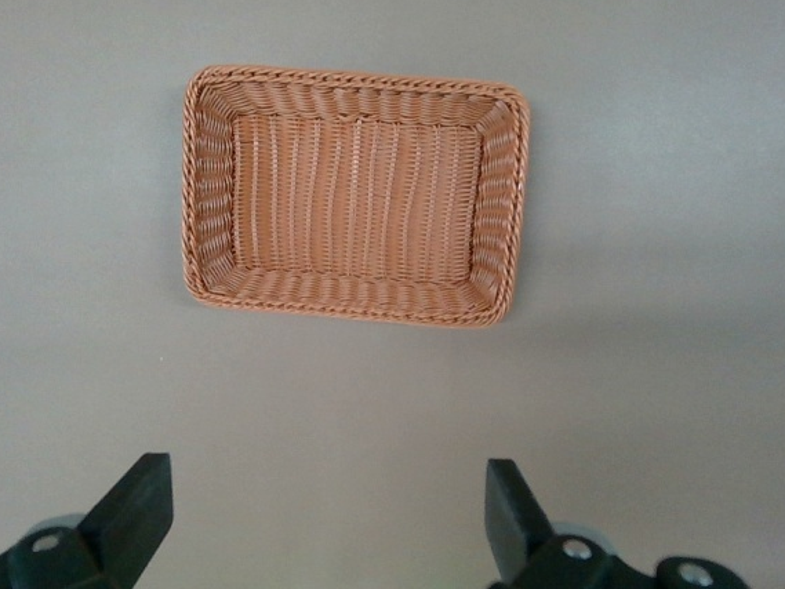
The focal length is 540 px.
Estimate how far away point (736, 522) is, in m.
0.640
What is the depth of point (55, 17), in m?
0.582
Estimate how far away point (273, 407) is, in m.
0.646
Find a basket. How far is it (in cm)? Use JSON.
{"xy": [360, 196], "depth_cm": 59.5}
